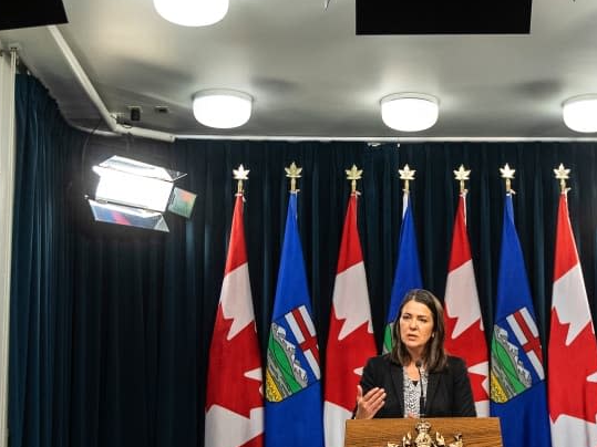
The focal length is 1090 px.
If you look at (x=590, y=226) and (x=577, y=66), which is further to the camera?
(x=590, y=226)

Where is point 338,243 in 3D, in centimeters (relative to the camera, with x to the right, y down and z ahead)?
(23, 12, 634)

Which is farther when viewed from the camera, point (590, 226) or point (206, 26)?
point (590, 226)

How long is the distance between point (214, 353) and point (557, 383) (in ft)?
6.16

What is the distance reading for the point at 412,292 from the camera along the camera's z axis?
4638 mm

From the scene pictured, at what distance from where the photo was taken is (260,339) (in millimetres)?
6237

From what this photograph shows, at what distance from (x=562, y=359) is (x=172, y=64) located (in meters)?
2.56

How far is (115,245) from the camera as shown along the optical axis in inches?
248

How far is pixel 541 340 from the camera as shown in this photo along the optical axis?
6.04 meters

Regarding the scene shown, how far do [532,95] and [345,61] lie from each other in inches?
42.9

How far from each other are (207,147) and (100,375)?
1.46m

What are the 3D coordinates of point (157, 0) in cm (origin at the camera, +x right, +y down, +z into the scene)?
(-54, -87, 446)

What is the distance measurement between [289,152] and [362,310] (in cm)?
114

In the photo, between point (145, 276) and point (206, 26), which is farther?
point (145, 276)

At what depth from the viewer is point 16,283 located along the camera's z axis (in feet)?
17.1

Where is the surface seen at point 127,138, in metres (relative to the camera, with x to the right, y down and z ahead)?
(-0.95, -0.47, 6.38)

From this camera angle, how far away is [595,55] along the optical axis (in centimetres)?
516

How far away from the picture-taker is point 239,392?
5866mm

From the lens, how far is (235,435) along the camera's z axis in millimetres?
5816

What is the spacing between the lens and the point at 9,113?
202 inches

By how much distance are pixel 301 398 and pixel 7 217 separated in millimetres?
1772
